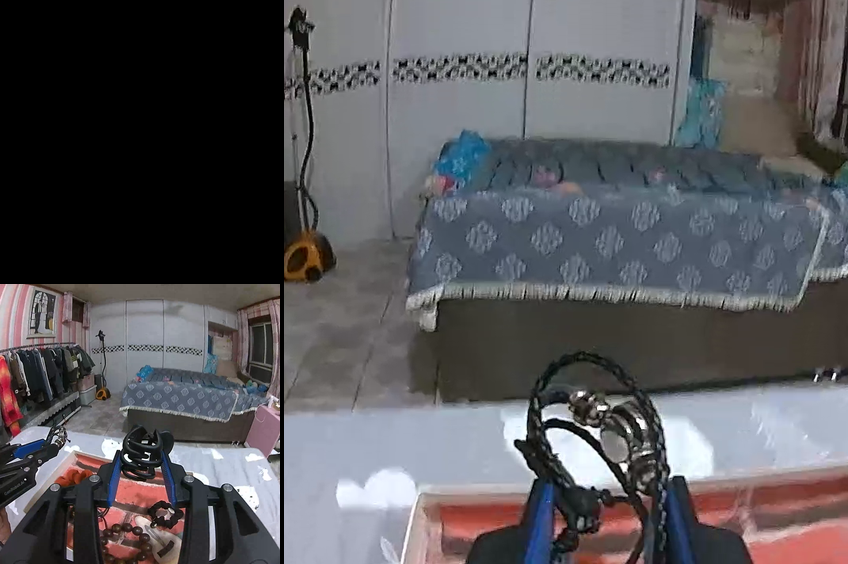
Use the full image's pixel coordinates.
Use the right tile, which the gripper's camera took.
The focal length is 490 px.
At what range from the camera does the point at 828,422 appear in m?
0.38

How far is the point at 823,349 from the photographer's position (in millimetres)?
1680

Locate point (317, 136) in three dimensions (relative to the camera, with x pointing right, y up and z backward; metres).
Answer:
(-1.676, 1.036, -2.903)

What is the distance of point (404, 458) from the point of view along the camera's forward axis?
1.092ft

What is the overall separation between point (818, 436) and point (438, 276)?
43.97 inches

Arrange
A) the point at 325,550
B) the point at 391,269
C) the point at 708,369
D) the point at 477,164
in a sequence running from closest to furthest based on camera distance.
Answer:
the point at 325,550 → the point at 708,369 → the point at 477,164 → the point at 391,269

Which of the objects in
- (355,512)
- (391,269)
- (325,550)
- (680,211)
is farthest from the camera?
(391,269)

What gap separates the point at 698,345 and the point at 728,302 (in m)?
0.17

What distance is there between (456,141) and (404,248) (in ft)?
2.73

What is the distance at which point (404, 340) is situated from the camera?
80.65 inches

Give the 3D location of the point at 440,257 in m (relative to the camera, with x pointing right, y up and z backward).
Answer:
(-0.342, 0.072, -1.308)

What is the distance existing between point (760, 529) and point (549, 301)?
1.15 m

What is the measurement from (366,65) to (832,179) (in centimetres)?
305.8

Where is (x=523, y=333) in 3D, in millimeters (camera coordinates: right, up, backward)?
(-125, -149, -1432)

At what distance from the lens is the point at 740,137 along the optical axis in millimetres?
3322

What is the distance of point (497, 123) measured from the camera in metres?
3.12

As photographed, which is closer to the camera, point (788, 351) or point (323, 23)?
point (788, 351)

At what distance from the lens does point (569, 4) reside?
288.5 centimetres

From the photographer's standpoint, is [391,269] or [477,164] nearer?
[477,164]

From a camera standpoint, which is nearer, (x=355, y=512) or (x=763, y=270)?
(x=355, y=512)

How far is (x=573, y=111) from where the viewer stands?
10.387ft

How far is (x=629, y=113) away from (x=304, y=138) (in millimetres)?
2204

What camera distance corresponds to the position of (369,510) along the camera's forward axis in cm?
28.3
